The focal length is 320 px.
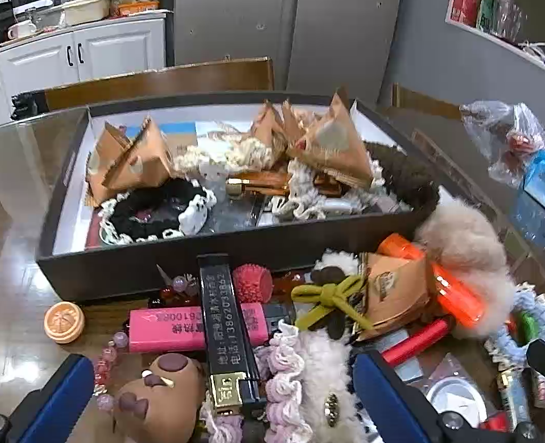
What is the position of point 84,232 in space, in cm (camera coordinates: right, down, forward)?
(-12.3, 0.4, 18.3)

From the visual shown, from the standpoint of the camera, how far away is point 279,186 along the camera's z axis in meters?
0.218

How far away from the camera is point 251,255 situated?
17.2 centimetres

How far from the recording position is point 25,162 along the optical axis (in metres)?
0.261

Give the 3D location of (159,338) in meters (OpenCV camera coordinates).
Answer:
(-0.051, 0.053, 0.131)

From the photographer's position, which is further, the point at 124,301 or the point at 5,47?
the point at 5,47

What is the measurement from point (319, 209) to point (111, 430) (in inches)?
6.84

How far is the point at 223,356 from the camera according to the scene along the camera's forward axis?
117 mm

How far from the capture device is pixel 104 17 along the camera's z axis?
118.2 cm

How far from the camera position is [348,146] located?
19.3 cm

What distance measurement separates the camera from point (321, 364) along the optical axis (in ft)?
0.409

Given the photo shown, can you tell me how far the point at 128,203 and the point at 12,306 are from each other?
4.10 inches

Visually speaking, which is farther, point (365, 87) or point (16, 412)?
point (365, 87)

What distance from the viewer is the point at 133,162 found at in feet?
0.628

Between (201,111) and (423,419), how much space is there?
1.058ft

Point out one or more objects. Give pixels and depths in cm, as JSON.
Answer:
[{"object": "orange disc", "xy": [63, 322], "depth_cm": 13.7}, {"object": "pink lighter", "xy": [181, 329], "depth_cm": 13.6}, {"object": "dark box", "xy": [63, 272], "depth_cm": 13.0}, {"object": "brown capybara toy", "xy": [161, 405], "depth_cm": 9.7}, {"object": "black lighter", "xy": [228, 329], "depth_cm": 12.7}, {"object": "beige fluffy clip", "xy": [329, 406], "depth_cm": 11.0}]

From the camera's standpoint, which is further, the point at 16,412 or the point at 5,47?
the point at 5,47

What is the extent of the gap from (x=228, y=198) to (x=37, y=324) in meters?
0.148
